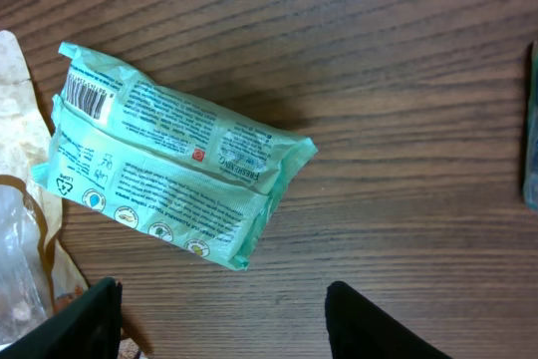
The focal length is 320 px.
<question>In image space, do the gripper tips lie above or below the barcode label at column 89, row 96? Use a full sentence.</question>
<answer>The gripper tips appear below the barcode label at column 89, row 96 in the photo.</answer>
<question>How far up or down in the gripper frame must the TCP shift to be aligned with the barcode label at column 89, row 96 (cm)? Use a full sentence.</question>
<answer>The gripper's vertical error to the barcode label at column 89, row 96, expressed in its own frame, is 4.5 centimetres up.</answer>
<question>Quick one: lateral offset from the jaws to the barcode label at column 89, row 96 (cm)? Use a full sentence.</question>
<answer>The horizontal offset in the image from the tool tip to the barcode label at column 89, row 96 is 6.4 centimetres left.</answer>
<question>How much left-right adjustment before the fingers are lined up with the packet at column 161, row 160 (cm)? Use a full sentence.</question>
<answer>The lateral shift required before the jaws line up with the packet at column 161, row 160 is 3.3 centimetres left.</answer>
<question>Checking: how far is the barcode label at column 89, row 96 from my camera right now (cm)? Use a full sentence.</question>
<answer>The barcode label at column 89, row 96 sits 14.4 centimetres from the camera.</answer>
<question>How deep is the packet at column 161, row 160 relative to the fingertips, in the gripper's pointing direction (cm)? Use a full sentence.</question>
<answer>In the gripper's forward direction, the gap from the tips to the packet at column 161, row 160 measures 6.8 centimetres.</answer>
